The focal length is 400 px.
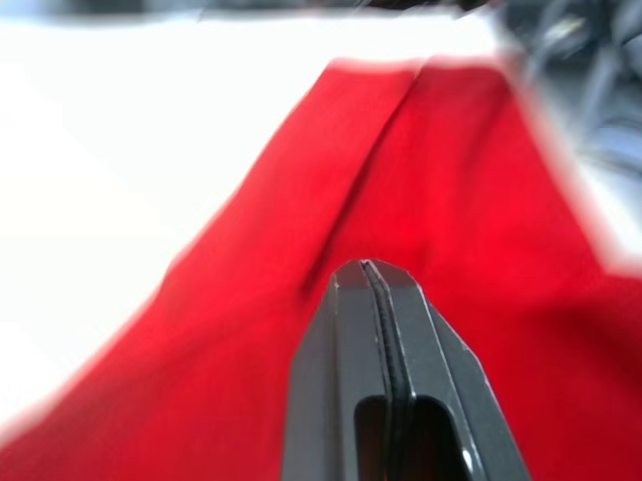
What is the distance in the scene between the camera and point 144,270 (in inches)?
7.14

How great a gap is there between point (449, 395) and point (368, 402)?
0.012m

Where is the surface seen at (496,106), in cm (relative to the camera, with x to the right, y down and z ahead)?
(10.6, -8.1, 23.8)

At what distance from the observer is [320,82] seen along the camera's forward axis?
291mm

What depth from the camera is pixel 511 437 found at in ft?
0.177

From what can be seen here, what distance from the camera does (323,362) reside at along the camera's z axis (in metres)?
0.064

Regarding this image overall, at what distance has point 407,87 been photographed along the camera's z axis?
25.7 centimetres

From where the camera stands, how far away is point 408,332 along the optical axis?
0.066m

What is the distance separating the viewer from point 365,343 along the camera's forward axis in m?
0.064

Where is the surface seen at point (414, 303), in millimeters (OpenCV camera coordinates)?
(17, 11, 71)

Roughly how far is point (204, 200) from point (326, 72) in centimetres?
14.1

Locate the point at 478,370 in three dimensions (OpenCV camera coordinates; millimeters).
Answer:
(25, 21, 62)

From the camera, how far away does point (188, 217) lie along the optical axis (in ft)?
0.699

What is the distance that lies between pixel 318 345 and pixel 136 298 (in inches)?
4.97

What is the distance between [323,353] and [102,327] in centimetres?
12.6

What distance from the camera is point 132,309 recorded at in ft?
0.531
